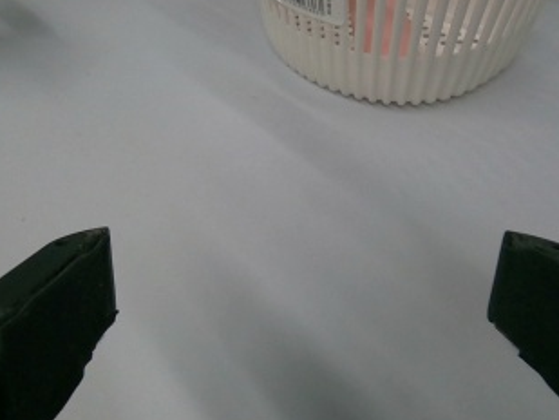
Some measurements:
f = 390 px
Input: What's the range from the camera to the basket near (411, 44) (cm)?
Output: 17.0 cm
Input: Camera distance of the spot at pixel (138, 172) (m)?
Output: 0.202 m
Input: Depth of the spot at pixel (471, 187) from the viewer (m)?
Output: 0.175 m
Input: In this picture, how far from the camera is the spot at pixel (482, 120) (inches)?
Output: 7.7 in
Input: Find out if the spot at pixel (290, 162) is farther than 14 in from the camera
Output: nope
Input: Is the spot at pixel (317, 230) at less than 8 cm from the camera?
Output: nope
